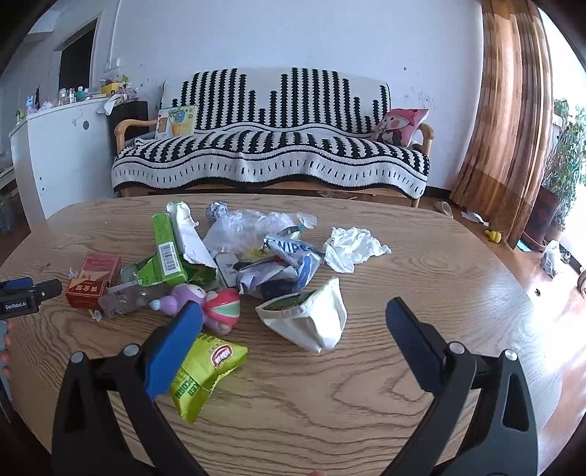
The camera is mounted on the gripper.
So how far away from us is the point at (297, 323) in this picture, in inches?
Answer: About 6.0 in
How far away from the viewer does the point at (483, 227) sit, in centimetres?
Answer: About 145.0 cm
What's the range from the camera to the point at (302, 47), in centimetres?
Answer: About 115.7 cm
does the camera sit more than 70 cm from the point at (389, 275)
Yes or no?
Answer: No
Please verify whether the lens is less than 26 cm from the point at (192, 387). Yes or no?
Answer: Yes
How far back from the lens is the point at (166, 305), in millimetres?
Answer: About 148 mm
